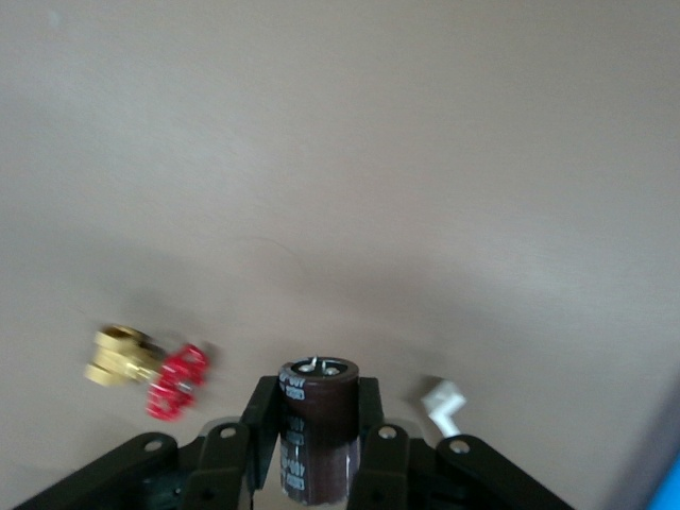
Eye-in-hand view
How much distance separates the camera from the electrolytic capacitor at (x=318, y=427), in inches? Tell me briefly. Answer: The depth of the electrolytic capacitor at (x=318, y=427) is 5.5 in.
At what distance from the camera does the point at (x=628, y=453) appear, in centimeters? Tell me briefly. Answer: The point at (x=628, y=453) has a depth from the camera of 34.1 cm.
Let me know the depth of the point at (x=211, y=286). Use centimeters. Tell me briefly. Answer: Along the camera's viewing axis, the point at (x=211, y=286) is 29.5 cm out.
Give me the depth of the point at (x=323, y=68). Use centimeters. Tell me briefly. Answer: The range from the camera to the point at (x=323, y=68) is 28.6 cm.
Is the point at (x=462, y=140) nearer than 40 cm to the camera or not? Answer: Yes.
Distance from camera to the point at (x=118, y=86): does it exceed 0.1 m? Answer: Yes.
